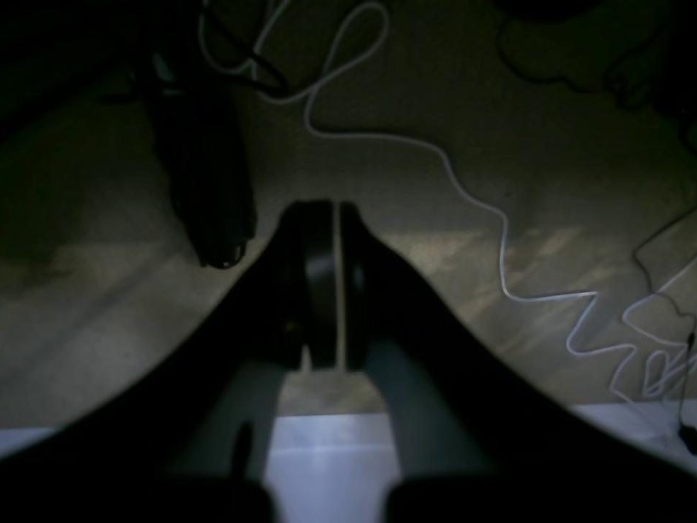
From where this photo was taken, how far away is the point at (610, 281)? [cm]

77.0

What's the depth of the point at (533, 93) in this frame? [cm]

54.5

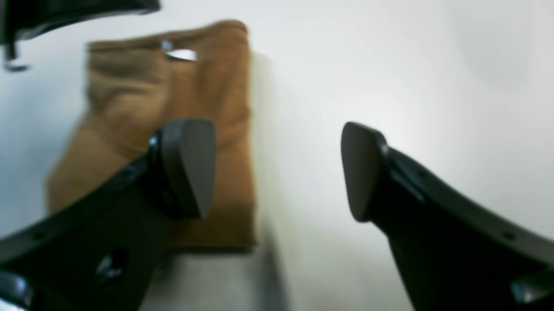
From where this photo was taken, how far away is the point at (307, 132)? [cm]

21.4

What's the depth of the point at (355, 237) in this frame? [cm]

18.4

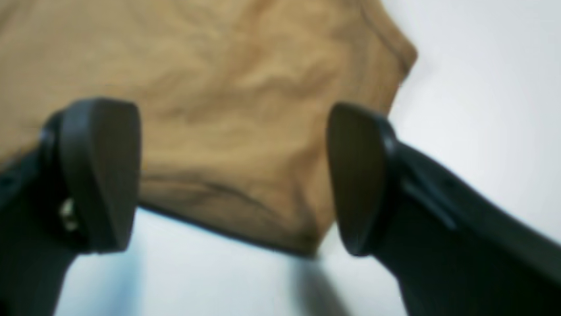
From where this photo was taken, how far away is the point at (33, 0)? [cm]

24.0

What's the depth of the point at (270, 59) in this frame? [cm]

18.3

